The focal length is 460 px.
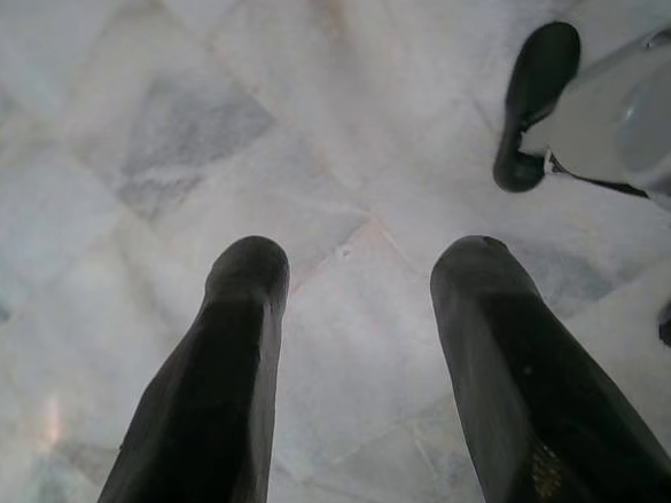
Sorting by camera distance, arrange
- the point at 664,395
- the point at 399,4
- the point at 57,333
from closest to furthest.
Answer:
the point at 399,4
the point at 664,395
the point at 57,333

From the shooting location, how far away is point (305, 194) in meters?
0.60

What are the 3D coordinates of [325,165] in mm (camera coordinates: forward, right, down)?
(592, -14, -111)

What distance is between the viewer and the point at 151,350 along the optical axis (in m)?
0.69

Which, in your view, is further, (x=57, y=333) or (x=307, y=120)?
(x=57, y=333)

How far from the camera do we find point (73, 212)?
2.133 ft

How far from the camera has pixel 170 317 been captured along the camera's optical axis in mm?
676

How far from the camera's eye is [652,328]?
0.59 metres

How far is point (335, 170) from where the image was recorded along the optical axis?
592mm

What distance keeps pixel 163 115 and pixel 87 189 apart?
0.16 metres

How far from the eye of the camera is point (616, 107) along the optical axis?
10.67 inches

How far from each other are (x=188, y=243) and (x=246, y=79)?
237mm

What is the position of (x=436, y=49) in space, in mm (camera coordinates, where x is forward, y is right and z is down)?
(542, 120, -240)

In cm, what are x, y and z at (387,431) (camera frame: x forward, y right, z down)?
(66.9, 7.5, 26.4)

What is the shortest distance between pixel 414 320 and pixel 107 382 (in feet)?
1.65

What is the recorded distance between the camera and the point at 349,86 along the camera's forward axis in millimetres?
566

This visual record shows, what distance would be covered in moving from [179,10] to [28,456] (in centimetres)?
80.6

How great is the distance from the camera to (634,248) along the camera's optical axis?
569 mm

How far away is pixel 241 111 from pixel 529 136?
355 millimetres

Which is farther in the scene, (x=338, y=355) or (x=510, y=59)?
(x=338, y=355)

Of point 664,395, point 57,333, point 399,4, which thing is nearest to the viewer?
point 399,4

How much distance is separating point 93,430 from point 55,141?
19.11 inches

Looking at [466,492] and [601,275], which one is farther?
[466,492]
